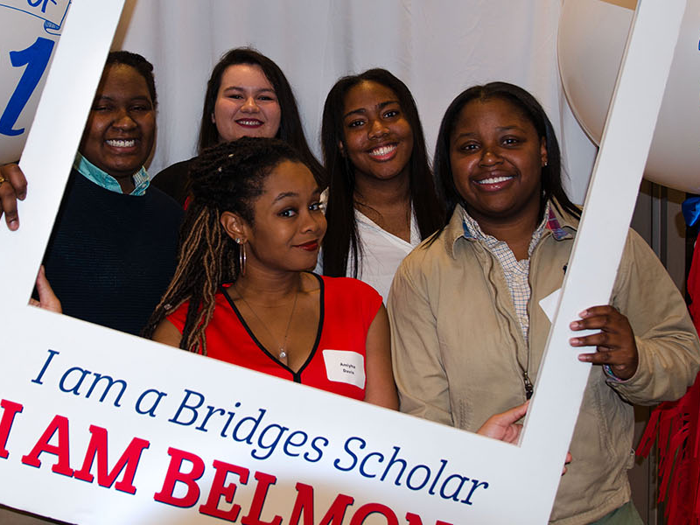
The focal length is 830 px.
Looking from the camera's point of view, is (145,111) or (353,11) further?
(353,11)

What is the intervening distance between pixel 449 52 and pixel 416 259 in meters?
0.92

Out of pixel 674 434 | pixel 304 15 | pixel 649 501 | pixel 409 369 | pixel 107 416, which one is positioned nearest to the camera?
pixel 107 416

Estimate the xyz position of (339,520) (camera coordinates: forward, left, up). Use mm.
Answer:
(1039, 13, -323)

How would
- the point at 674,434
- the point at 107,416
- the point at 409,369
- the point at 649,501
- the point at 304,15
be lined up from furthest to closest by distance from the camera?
1. the point at 649,501
2. the point at 304,15
3. the point at 674,434
4. the point at 409,369
5. the point at 107,416

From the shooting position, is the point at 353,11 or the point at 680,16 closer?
the point at 680,16

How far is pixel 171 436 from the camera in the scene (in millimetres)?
1001

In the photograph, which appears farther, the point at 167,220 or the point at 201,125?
the point at 201,125

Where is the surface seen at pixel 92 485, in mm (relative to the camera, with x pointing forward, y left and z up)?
(989, 314, -272)

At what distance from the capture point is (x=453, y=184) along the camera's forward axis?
1551 millimetres

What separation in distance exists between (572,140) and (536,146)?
828 millimetres

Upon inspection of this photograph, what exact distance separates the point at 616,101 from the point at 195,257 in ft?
2.48

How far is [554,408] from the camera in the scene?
1.06 meters

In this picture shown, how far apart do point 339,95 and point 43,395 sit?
3.82ft

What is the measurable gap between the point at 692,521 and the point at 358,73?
4.33ft

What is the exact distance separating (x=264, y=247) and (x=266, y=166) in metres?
0.15

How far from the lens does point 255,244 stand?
4.71ft

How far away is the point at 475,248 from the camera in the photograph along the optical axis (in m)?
1.47

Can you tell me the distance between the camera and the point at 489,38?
7.22 ft

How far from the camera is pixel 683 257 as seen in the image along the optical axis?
2.61 m

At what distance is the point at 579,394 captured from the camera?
1069mm

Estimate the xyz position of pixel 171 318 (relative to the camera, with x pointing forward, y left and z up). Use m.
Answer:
(1.37, 0.30, -0.09)

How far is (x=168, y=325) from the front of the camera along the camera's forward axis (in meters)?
1.36
